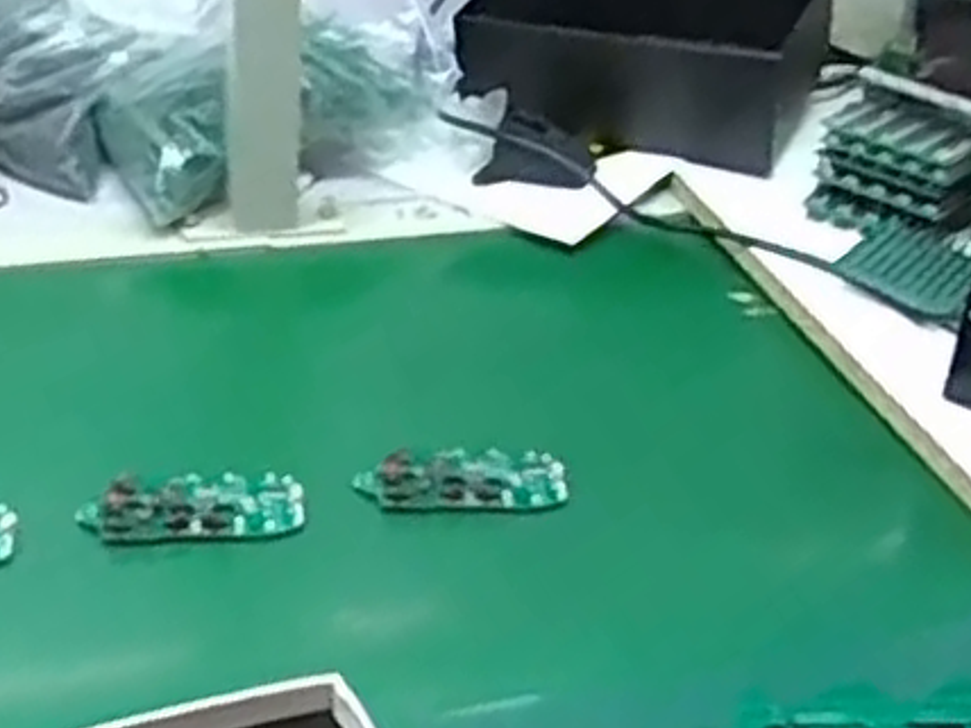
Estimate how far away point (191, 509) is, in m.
0.649
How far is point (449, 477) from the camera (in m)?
0.685
